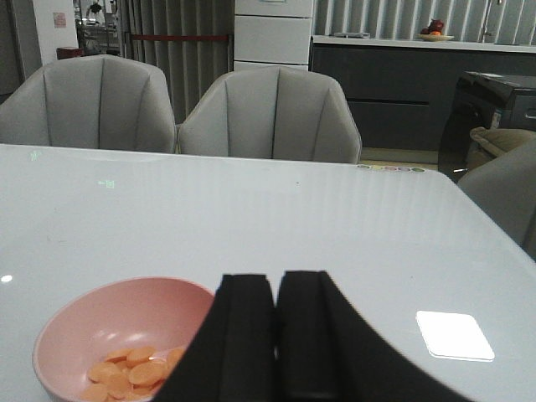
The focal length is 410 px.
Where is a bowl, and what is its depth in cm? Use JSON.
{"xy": [159, 311], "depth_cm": 36.4}
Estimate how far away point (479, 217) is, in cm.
67.2
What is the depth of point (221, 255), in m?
0.520
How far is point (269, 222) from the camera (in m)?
0.615
